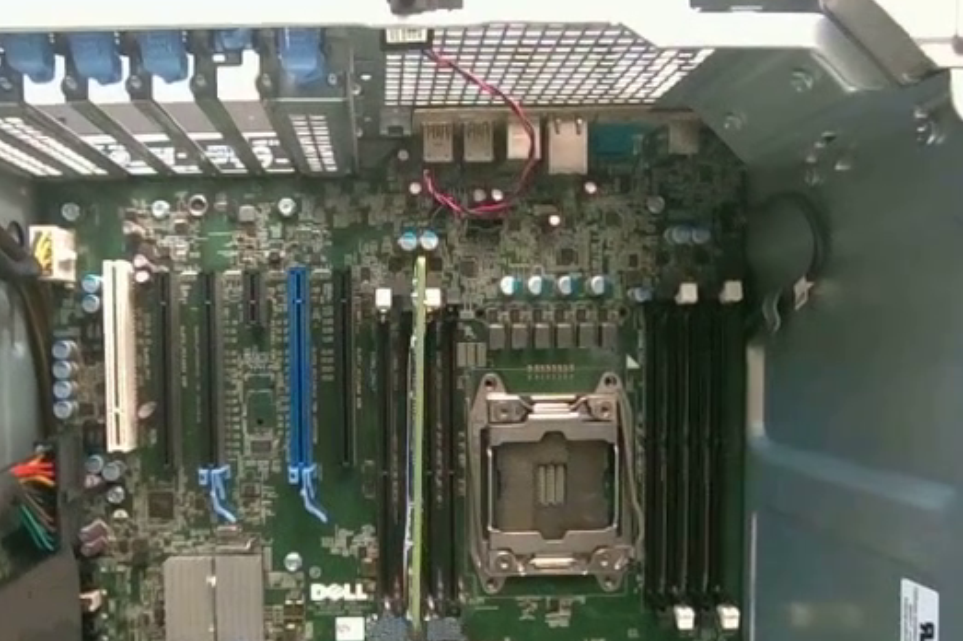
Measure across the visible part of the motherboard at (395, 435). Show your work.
Actual size ≈ 30.3 cm
Edges: (83, 442), (733, 429)
Apparent size = √((733 - 83)² + (442 - 429)²) = 650 px
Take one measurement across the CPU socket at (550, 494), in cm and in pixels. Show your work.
Actual size ≈ 8.3 cm
Edges: (549, 395), (552, 574)
Apparent size = √((552 - 549)² + (574 - 395)²) = 179 px
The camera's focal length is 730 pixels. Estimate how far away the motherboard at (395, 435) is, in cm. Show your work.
Depth = focal length × actual size / apparent size = 730 × 30.3 / 650 = 34.0 cm
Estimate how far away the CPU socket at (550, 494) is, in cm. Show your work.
Depth = focal length × actual size / apparent size = 730 × 8.3 / 179 = 33.8 cm
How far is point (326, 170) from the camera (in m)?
0.319
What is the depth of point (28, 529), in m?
0.307
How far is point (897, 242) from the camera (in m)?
0.237
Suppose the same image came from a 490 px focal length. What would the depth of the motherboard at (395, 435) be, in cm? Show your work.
Depth = focal length × actual size / apparent size = 490 × 30.3 / 650 = 22.8 cm
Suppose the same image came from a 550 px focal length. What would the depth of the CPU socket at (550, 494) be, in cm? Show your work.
Depth = focal length × actual size / apparent size = 550 × 8.3 / 179 = 25.5 cm
